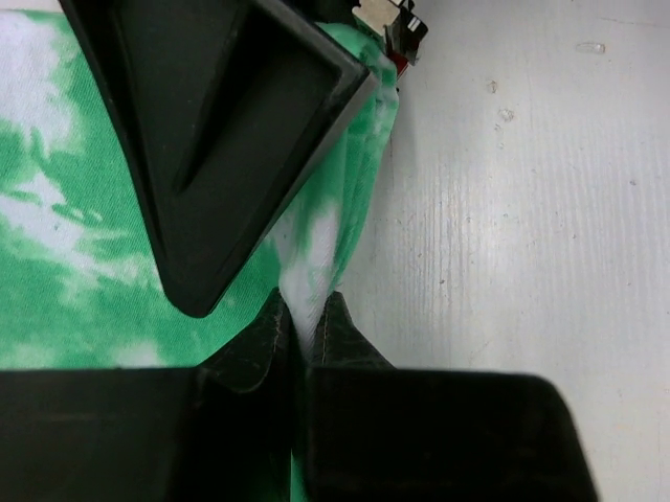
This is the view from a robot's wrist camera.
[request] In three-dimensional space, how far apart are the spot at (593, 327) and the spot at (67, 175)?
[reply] approximately 23.6 cm
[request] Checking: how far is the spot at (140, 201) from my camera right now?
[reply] approximately 10.0 cm
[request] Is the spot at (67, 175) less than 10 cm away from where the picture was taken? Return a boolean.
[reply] false
